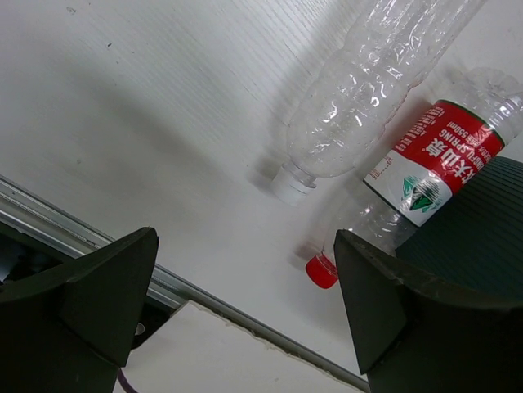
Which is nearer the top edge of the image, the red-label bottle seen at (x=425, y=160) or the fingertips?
The red-label bottle seen at (x=425, y=160).
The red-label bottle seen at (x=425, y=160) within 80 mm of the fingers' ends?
No.
